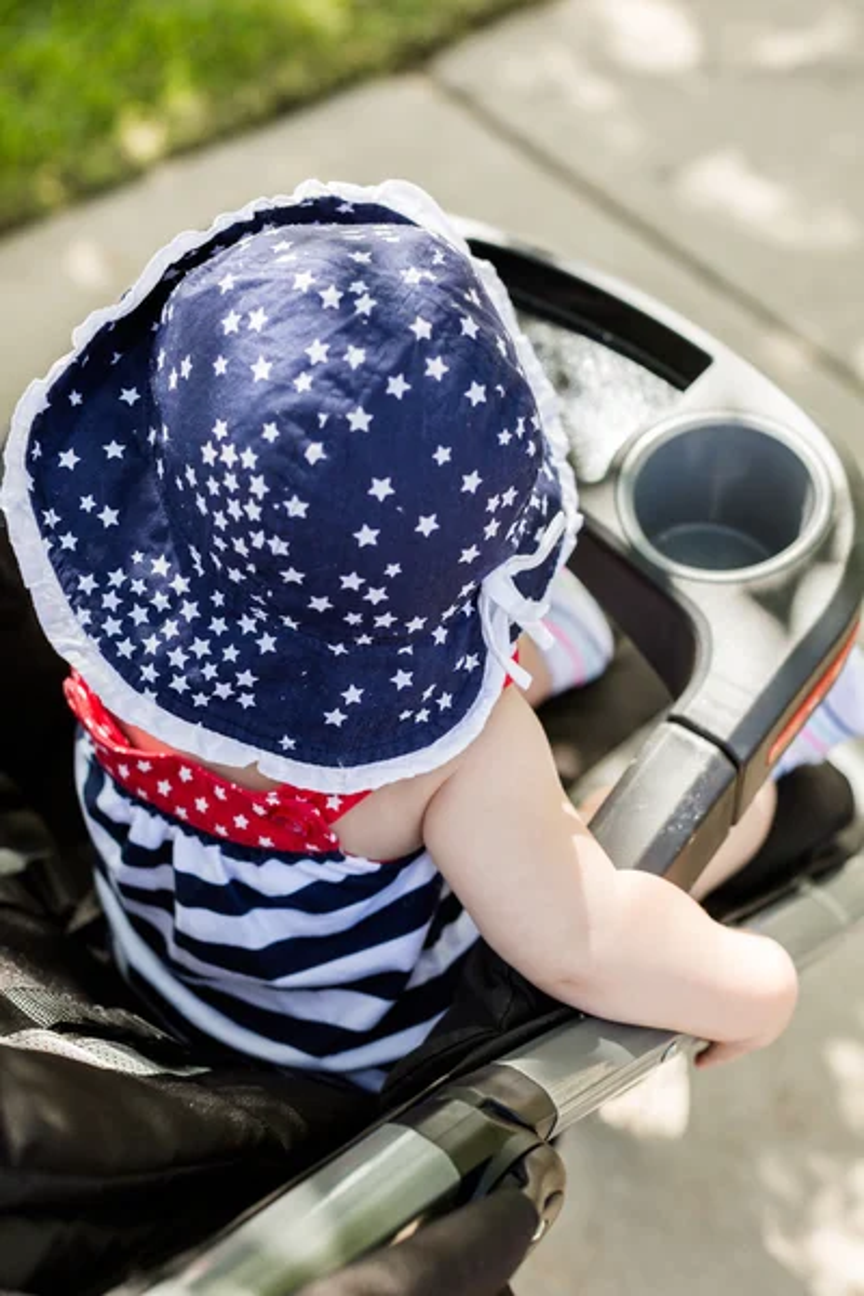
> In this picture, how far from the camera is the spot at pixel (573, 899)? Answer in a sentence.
I'd estimate 88.5 cm.
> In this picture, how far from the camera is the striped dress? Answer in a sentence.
I'd estimate 93.0 cm.
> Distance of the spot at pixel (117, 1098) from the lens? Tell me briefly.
Somewhere near 79.4 cm.
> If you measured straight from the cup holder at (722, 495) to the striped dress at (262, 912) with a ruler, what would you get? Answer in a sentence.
That's roughly 29.1 cm.
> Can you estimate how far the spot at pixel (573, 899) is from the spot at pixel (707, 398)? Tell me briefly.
About 26.5 cm apart.
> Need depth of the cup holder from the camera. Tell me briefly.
Looks like 106.3 cm.
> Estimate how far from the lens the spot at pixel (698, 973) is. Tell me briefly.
Somewhere near 92.9 cm.
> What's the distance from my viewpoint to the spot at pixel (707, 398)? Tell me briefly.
104.3 cm from the camera.
